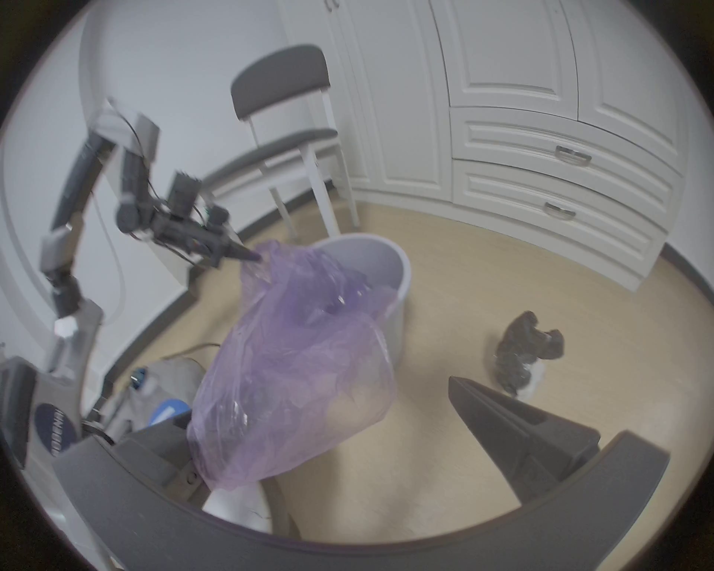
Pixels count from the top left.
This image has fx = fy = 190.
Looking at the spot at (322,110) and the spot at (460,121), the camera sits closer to the spot at (460,121).
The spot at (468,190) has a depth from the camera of 62.1 cm.
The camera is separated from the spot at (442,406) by 32.1 cm.
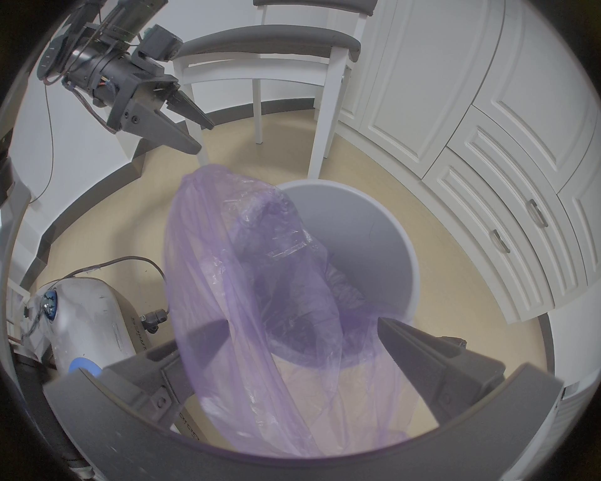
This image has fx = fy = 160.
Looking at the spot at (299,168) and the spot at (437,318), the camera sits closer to the spot at (437,318).
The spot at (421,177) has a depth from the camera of 56.3 cm.
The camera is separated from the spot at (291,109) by 99.0 cm.
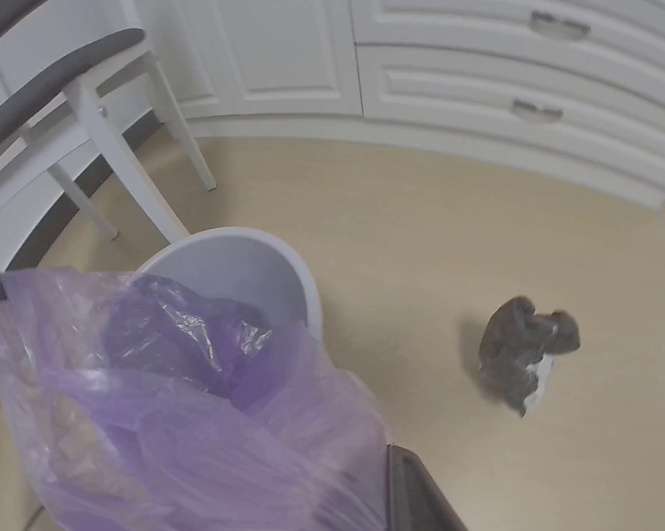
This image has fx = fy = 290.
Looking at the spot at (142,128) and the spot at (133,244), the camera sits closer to the spot at (133,244).
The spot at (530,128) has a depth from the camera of 53.3 cm.
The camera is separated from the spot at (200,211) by 73.7 cm.
